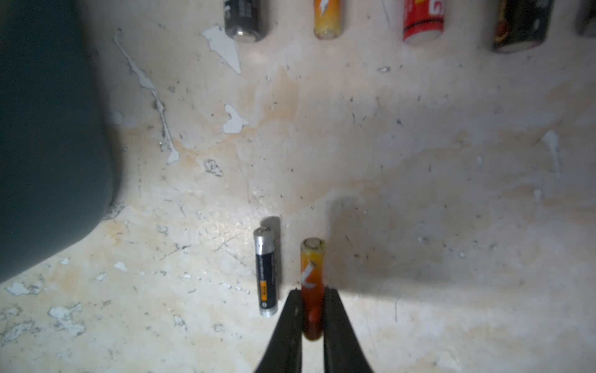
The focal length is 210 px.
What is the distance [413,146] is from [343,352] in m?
0.08

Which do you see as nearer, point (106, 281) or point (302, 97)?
point (302, 97)

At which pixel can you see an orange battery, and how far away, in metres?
[312,265], 0.083 metres

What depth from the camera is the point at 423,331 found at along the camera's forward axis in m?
0.11

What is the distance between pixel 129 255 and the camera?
0.375 ft

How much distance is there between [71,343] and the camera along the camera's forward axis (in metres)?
0.13

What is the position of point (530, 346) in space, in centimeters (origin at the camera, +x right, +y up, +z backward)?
(11.6, -7.8, -10.6)

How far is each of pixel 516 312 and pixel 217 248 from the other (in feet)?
0.50

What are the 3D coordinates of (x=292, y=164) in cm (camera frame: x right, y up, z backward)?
(-0.5, 0.8, -9.6)

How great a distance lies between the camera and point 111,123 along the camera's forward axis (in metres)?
0.10

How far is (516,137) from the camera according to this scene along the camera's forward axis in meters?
0.09

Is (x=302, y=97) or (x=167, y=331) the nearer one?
(x=302, y=97)

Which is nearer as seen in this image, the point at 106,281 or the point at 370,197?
the point at 370,197

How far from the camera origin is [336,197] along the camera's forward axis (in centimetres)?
9.7

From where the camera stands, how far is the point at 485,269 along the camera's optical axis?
0.326ft

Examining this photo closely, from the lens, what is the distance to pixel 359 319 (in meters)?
0.11

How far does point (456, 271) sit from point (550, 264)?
0.04m

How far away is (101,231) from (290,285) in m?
0.11
